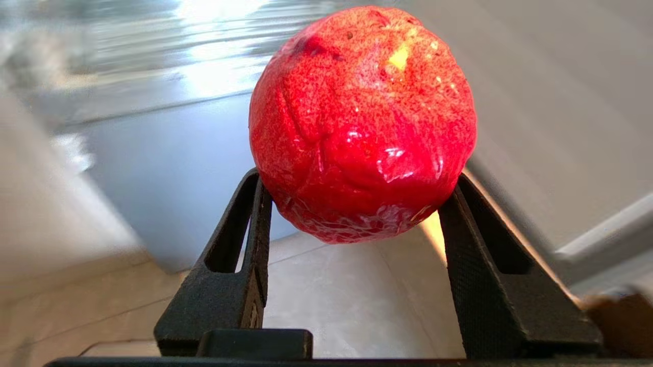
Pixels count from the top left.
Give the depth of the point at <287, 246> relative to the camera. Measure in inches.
approximately 49.0 in
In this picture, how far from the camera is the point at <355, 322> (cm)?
approximately 110.8 cm
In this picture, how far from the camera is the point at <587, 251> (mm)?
approximately 324 mm
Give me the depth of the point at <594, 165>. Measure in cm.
approximately 29.2 cm
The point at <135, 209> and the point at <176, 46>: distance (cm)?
approximately 40.5 cm
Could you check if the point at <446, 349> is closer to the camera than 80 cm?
no
